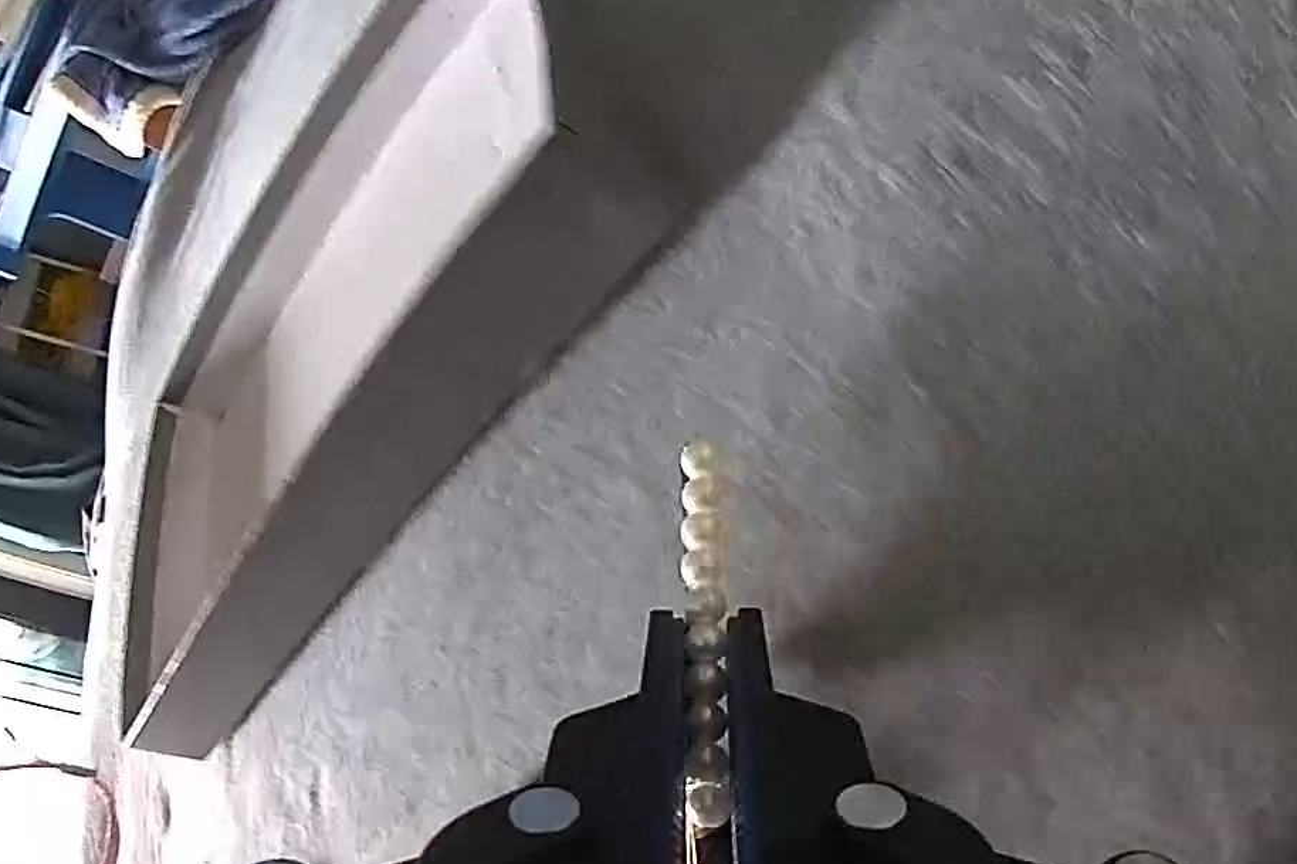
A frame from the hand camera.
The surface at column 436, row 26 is 0.018 m above the bed.
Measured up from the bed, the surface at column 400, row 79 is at 0.017 m.
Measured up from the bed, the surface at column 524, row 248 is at 0.025 m.
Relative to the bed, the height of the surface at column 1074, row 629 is 0.000 m.
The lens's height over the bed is 0.101 m.
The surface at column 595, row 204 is 0.020 m above the bed.
